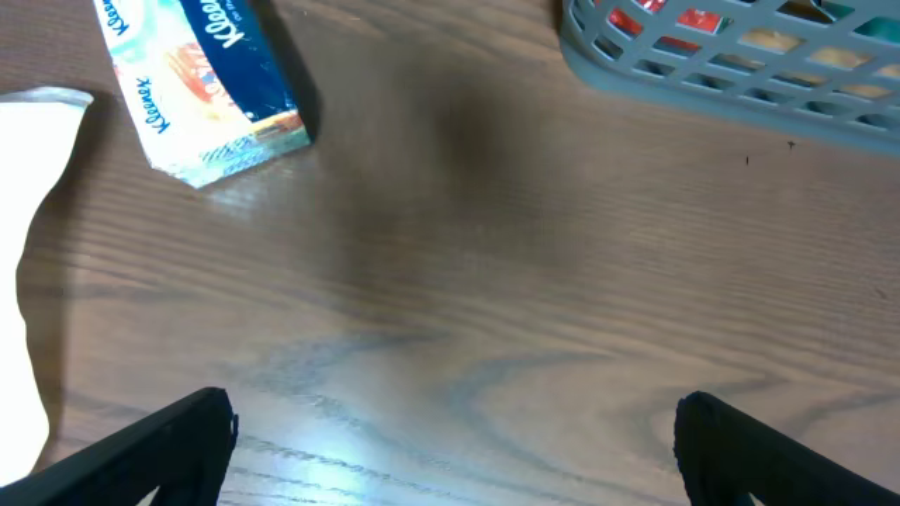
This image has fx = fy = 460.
The approach depth from the fingertips to the packet at pixel 211,104 is about sixteen centimetres.
You point straight at the packet at pixel 211,104 after moving twelve centimetres left and four centimetres up.
